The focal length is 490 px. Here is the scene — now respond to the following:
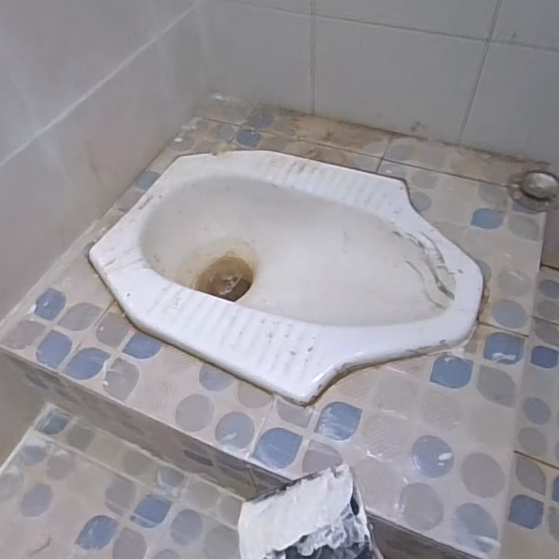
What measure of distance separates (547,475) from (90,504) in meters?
0.616

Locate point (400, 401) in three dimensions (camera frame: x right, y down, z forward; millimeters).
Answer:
(131, 133, 530)

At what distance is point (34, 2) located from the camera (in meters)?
0.542

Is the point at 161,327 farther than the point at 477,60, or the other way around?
the point at 477,60

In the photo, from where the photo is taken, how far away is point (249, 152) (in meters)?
0.782

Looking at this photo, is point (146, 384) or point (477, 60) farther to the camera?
point (477, 60)

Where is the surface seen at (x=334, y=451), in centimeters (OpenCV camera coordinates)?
(5.5, 17.5, 49.7)

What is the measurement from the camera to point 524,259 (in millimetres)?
625

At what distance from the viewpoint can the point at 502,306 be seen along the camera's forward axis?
0.593 m

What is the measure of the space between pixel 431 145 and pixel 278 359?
1.496 ft

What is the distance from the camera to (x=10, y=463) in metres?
0.684

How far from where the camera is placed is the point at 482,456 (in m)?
0.487

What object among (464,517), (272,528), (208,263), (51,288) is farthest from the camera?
(208,263)

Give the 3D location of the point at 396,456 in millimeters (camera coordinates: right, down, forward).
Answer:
(118, 179, 494)

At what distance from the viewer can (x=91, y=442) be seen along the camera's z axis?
2.349ft

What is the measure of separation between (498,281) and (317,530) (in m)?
0.446

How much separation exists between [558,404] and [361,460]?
0.403 metres

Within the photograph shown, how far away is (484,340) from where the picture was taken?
566 millimetres

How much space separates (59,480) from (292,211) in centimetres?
49.7

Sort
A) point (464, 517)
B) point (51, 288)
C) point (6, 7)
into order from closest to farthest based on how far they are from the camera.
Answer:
point (464, 517) < point (6, 7) < point (51, 288)

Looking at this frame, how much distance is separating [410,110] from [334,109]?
0.428 ft

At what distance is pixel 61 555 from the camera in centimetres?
62.5

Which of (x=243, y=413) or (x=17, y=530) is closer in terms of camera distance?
(x=243, y=413)
